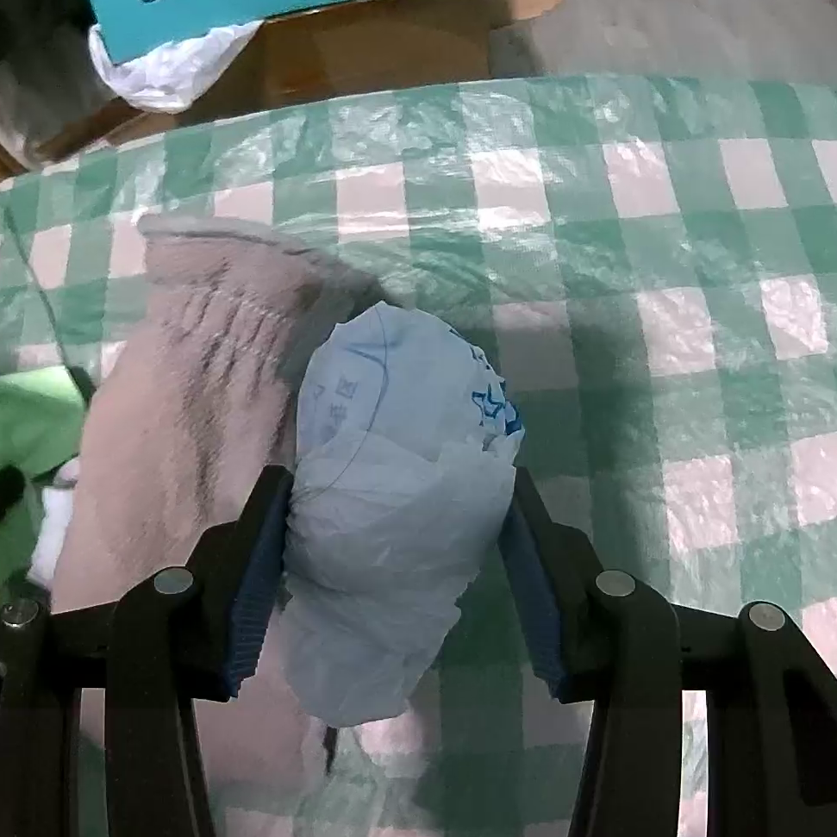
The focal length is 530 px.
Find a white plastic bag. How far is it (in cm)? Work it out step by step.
Position in the image: (409, 431)
Endpoints: (292, 501), (492, 541)
Size in the image = sqrt((492 - 292)**2 + (541 - 501)**2) = 204 px
True size ~ 4.0 cm
Depth = focal length * true size / size in the image = 530 * 4.0 / 204 = 10.4 cm
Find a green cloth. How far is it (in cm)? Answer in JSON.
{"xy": [21, 419], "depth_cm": 21.1}
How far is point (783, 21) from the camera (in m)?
0.70
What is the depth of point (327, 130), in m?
0.23
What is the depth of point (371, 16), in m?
0.39
